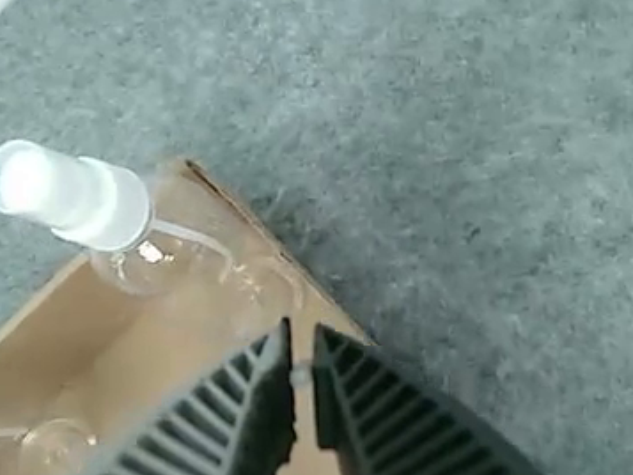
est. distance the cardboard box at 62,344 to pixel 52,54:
125 millimeters.
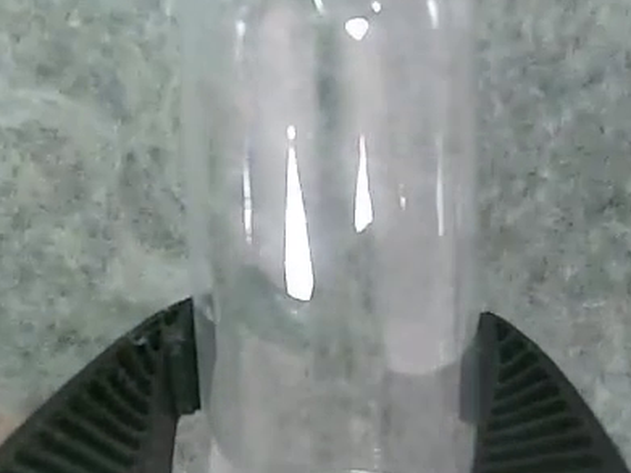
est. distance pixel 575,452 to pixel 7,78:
125 millimeters.
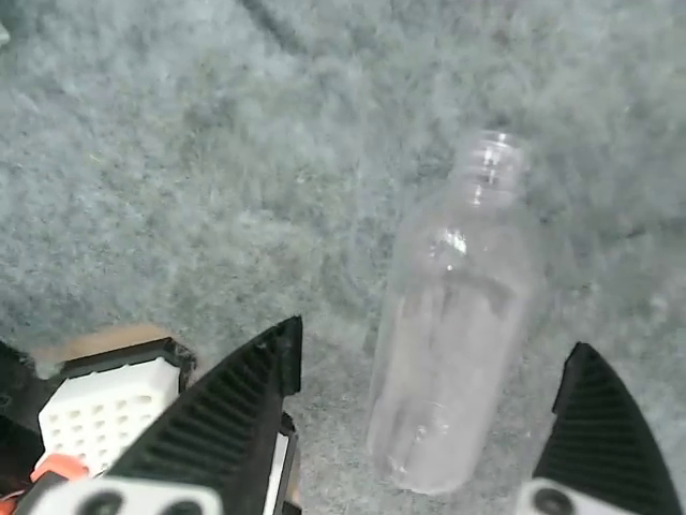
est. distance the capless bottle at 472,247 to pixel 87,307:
145 millimeters.
